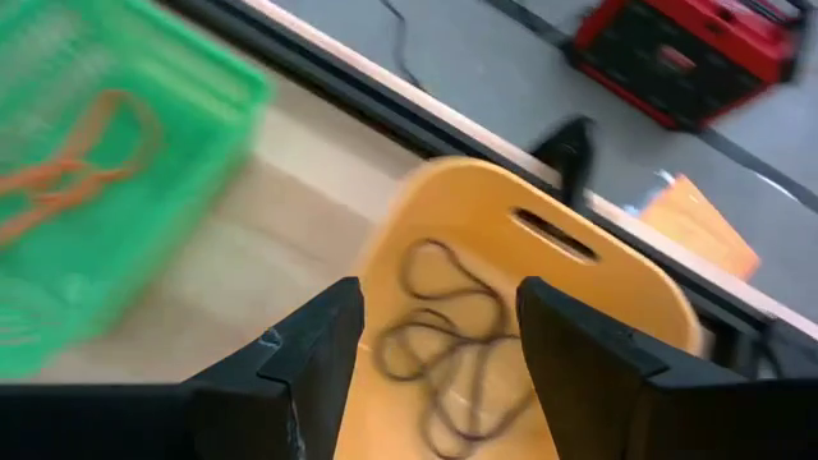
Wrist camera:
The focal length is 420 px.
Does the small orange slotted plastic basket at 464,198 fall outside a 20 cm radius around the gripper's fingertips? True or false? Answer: False.
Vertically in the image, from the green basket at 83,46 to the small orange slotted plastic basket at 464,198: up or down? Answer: down
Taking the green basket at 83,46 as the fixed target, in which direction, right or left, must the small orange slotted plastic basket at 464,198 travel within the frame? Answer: left
